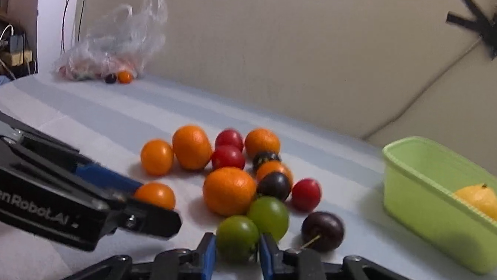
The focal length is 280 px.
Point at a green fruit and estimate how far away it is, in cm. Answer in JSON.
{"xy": [237, 237], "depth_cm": 14.6}
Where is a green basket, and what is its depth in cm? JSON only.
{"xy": [427, 195], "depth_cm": 18.0}
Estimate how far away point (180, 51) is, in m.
0.548
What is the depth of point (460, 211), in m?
0.157
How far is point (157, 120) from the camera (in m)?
0.350
